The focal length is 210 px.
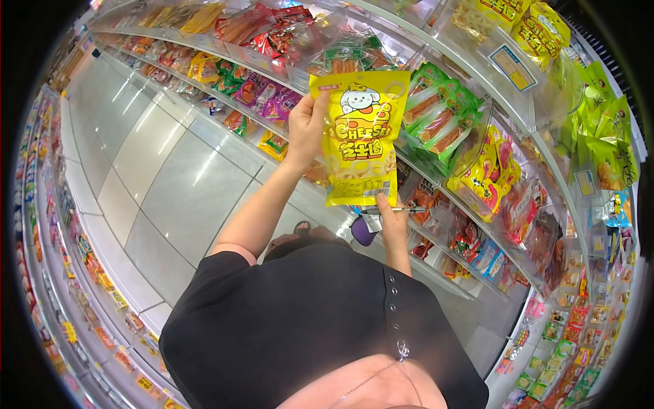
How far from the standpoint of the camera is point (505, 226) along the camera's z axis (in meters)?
0.49

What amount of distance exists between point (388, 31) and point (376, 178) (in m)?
0.62

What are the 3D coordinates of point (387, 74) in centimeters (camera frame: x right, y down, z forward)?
(7.5, -18.9, 24.3)

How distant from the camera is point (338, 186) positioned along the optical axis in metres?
0.37

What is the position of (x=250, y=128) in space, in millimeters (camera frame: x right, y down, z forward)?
(-418, -406, 944)

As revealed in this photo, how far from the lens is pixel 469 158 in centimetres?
45.9

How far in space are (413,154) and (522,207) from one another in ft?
1.47

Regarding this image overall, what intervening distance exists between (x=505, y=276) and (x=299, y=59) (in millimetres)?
1311

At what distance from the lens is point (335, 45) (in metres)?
0.45

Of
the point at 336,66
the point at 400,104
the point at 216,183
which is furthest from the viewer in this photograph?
the point at 216,183

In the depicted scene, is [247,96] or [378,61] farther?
[247,96]

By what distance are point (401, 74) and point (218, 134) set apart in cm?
143.8

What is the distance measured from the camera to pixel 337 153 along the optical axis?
1.091ft

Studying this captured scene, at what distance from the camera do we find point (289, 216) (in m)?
1.31

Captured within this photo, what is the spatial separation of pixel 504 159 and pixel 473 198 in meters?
0.19

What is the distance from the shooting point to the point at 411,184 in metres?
0.80

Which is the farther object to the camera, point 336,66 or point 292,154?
point 336,66

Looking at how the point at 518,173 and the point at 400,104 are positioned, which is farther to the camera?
the point at 518,173

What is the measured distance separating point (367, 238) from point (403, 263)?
0.622 feet

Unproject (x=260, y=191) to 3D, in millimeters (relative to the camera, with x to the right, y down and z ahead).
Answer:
(-115, -29, 317)

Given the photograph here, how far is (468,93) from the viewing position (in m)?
0.45

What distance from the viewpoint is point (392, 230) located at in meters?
0.40

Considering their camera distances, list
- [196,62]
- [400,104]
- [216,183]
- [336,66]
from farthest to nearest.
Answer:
1. [216,183]
2. [196,62]
3. [336,66]
4. [400,104]
